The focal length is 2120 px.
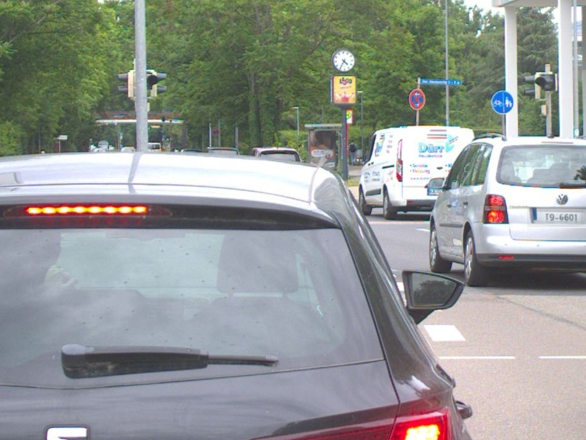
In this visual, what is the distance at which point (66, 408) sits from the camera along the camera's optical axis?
13.6ft

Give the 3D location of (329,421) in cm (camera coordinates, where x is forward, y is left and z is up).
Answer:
(438, -8, -41)

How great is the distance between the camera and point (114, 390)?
4.15m

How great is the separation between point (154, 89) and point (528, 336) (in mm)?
25906

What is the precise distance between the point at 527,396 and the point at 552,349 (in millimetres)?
3112

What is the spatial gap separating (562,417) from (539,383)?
171 centimetres

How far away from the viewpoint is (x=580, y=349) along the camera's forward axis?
51.4 ft

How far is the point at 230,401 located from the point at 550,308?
51.0ft

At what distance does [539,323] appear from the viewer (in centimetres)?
1812

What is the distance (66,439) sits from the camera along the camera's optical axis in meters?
4.11

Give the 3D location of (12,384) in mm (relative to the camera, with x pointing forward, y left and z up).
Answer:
(4209, 554, -323)

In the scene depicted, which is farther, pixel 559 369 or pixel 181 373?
pixel 559 369

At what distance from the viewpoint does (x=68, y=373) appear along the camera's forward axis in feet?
13.6

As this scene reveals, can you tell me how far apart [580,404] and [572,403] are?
21cm

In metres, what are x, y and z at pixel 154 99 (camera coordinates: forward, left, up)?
(42.16, 2.75, 2.38)

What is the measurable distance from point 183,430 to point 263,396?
0.65 ft

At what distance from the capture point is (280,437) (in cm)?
416

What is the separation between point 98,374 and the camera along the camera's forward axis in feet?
13.6

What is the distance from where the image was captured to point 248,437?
13.6ft
